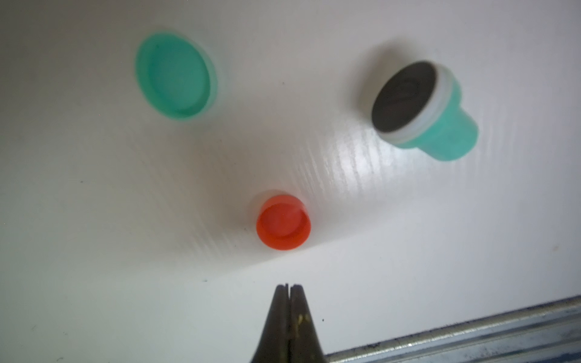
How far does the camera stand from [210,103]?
0.262 ft

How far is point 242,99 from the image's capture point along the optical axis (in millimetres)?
80

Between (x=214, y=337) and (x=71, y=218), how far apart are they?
113mm

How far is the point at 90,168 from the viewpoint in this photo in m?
0.091

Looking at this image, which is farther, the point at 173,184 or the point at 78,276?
the point at 78,276

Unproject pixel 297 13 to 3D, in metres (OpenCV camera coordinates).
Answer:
(0.003, -0.054, 0.069)

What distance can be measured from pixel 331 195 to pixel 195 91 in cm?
7.2

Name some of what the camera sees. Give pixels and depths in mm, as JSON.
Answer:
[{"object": "loose red cap", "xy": [283, 222], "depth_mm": 101}]

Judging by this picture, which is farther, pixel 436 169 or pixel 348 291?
pixel 348 291

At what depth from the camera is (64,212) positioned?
10.1cm

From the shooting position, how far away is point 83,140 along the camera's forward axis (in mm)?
86

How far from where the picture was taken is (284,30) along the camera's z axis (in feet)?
0.233

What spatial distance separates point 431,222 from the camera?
4.19 inches

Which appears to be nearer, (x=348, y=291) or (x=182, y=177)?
(x=182, y=177)

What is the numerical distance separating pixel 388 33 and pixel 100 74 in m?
0.107

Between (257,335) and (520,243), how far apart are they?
17.2 centimetres

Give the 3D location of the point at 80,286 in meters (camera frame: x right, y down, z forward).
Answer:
(-0.127, 0.060, 0.123)

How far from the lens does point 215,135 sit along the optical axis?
0.086 m
